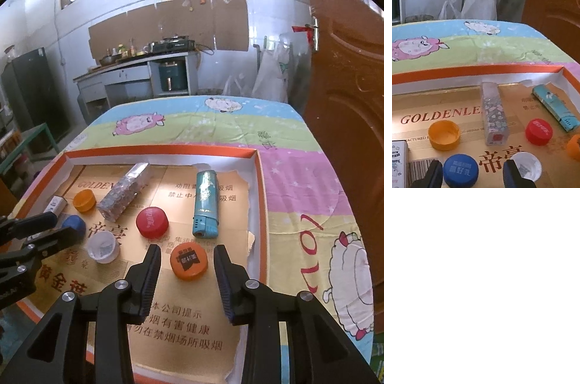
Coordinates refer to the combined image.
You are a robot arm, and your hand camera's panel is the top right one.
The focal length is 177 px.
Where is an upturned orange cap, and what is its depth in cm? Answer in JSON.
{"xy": [444, 134], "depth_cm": 16.2}
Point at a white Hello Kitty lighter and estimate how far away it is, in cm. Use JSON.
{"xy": [393, 171], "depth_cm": 12.8}
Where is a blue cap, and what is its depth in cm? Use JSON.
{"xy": [461, 171], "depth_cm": 13.5}
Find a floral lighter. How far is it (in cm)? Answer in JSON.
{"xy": [493, 115], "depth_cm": 17.1}
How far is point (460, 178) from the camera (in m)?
0.132
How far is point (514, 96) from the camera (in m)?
0.226
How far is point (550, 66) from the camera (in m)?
0.239
